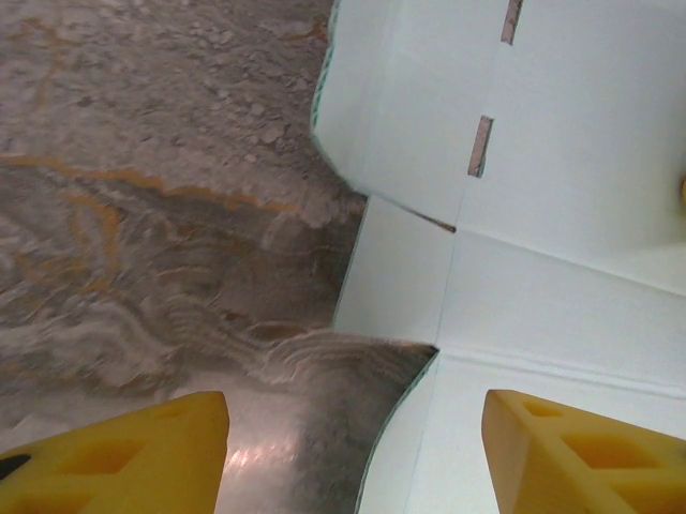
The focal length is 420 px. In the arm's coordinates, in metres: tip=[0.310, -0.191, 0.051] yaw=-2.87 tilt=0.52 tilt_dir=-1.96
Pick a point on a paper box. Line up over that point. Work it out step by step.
Paper box: at (557, 214)
Spot straight below the gripper: (314, 369)
Error right in the image ≈ 0.089 m
Error up in the image ≈ 0.049 m
Image right, in the arm's axes = (cos(yaw), sin(yaw)) = (cos(-2.87), sin(-2.87)) = (-0.963, -0.268)
Image up, in the arm's axes = (-sin(yaw), cos(yaw)) = (0.268, -0.963)
Move = error right × image right + error up × image up = 0.089 × (-0.963, -0.268) + 0.049 × (0.268, -0.963) = (-0.073, -0.071) m
Target = tip + move = (0.310, -0.191) + (-0.073, -0.071) = (0.237, -0.262) m
Length of the move = √((-0.073)² + (-0.071)²) = 0.102 m
Lined up to begin with (within 0.02 m)? 0.102 ≥ 0.02, so no
